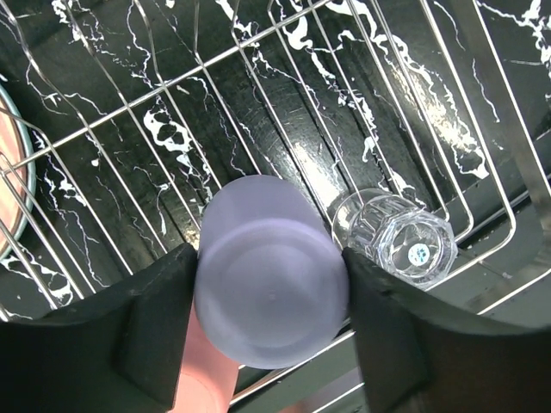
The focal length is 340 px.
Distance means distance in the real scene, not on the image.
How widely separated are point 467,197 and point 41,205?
1.137 feet

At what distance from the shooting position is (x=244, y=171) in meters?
0.27

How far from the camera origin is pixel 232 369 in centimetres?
17.8

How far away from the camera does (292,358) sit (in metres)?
0.13

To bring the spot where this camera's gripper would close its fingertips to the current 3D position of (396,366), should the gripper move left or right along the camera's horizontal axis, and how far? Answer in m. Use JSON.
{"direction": "right", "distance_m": 0.033}

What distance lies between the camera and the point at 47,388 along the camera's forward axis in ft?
0.17

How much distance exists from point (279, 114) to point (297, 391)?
0.768 ft

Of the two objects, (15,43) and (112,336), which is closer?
(112,336)

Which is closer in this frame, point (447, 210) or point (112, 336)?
point (112, 336)

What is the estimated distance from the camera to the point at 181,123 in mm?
264

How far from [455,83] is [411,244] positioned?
0.504ft

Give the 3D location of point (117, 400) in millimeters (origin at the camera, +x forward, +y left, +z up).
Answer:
(74, 35, -42)

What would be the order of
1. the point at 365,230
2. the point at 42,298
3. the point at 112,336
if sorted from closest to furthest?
the point at 112,336 < the point at 365,230 < the point at 42,298

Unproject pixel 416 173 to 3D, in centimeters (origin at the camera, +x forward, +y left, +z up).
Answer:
(27.2, -11.3, 3.0)

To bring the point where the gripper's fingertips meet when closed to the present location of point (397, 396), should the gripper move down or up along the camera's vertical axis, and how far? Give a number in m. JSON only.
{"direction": "down", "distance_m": 0.029}

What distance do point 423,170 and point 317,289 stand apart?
190 mm

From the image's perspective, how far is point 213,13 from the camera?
25.5cm

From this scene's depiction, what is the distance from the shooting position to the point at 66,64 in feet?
0.84

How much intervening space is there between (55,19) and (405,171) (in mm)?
297

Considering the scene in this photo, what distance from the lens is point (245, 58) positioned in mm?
258

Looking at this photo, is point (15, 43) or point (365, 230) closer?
point (365, 230)

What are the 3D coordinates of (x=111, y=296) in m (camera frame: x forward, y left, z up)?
(0.085, 0.042, -0.022)

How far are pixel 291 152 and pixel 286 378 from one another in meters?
0.19

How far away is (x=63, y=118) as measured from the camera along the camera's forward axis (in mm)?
261

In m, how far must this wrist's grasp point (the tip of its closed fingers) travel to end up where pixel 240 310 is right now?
0.03

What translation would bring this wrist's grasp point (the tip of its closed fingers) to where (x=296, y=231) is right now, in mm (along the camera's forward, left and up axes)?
(-26, -9, 11)

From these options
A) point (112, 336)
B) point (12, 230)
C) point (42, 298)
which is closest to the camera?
point (112, 336)
